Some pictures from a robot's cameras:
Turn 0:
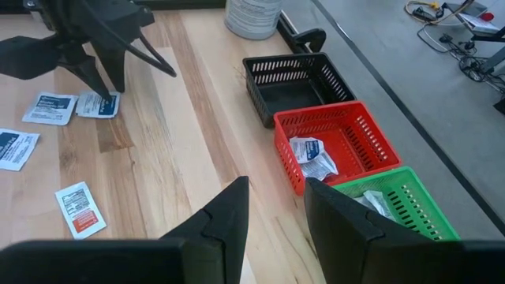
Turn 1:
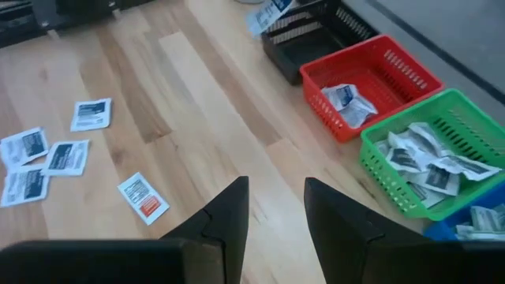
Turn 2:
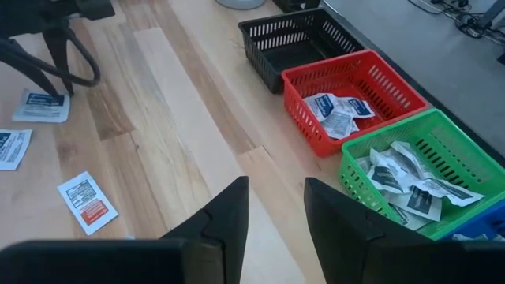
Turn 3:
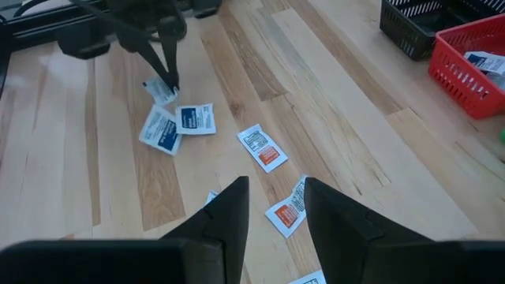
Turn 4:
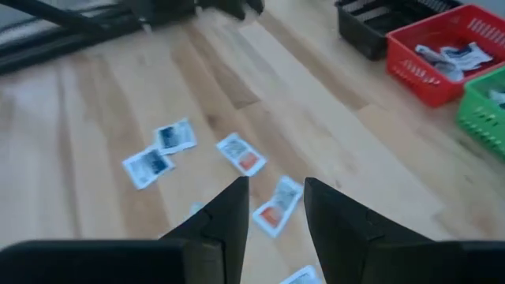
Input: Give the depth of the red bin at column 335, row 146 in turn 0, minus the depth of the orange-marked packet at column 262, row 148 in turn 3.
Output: 9.7 centimeters
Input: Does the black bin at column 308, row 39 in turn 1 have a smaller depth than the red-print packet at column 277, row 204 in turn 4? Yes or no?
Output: No
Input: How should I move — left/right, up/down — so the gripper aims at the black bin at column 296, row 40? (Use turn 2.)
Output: Right by 6.1 centimeters, up by 6.6 centimeters
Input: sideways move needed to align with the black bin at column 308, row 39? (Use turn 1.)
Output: Right by 8.3 centimeters
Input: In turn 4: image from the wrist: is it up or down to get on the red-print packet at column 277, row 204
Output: Down
